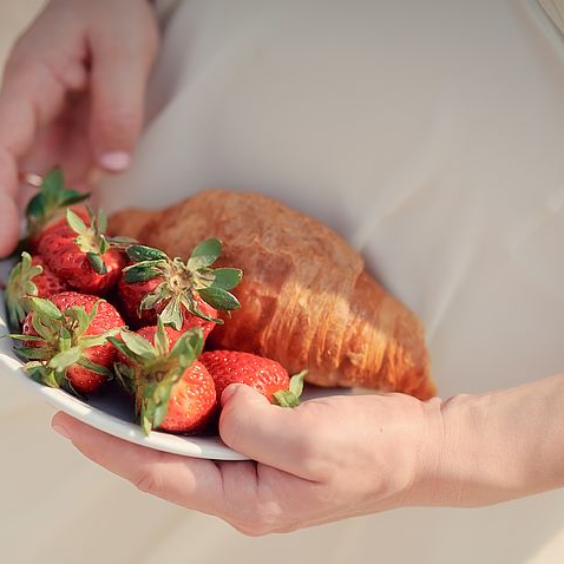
Question: 70 centimeters — is the white ceramic plate located at <104, 401> closer than that to the camera? Answer yes or no.
Answer: Yes

Question: What's the camera depth reading for the strawberry located at <178, 287>?
Answer: 55.3 centimeters, roughly.

Question: As seen in the photo, which lies farther from the camera: the point at <269, 251> or the point at <28, 59>?
Answer: The point at <28, 59>, I'd say.

Question: In this picture, how far from the camera is the croissant located at <296, 292>?
Answer: I'd say 57.5 centimeters.

Question: What's the spatial distance between the croissant located at <296, 292> and the strawberry located at <178, 287>?
Answer: They're about 5.6 centimeters apart.

Question: Does the gap between the lens and the point at <393, 146> exceed 100 centimeters? Answer yes or no.
Answer: No

Question: What distance separates the point at <153, 380> from the camera?
Answer: I'd say 52.7 centimeters.

